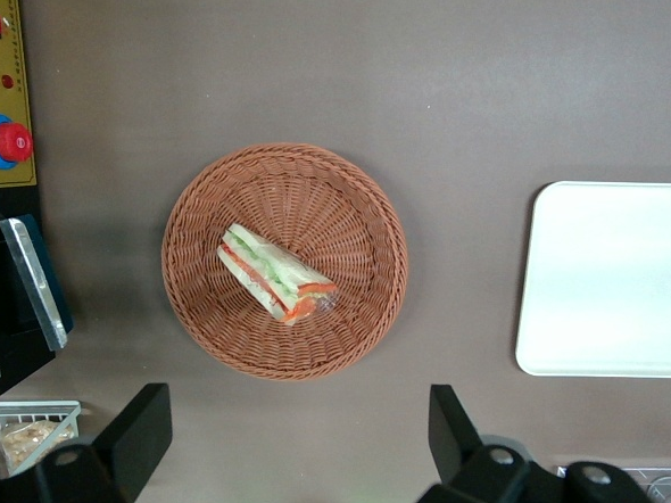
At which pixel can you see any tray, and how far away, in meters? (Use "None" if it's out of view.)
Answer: x=611, y=278, 0.577 m
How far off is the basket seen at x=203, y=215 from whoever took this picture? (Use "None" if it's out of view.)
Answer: It's roughly 0.540 m from the lens.
